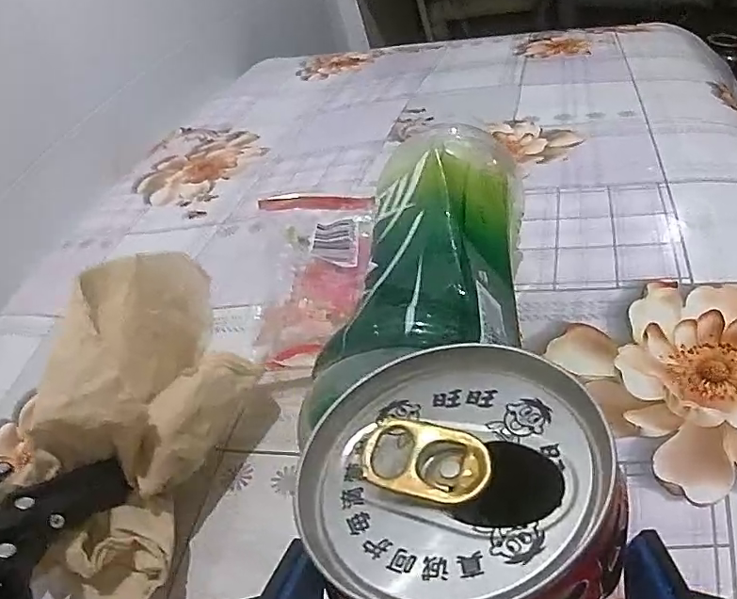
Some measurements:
Kindly provide the distance between the green plastic bottle at (440, 264) and point (152, 131).
573 mm.

Quick one: how much further out is point (35, 117) than the opened red drink can at (468, 509)?
390 mm.

I want to know how far the green plastic bottle at (440, 264) is from the camera.
189 mm.

